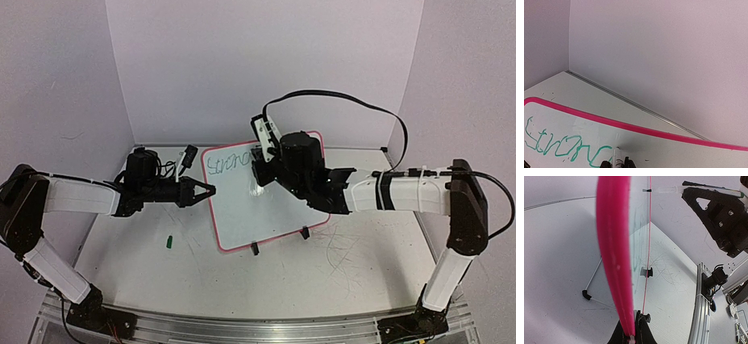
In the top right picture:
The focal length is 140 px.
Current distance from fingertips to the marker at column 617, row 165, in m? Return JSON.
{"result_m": 0.014}
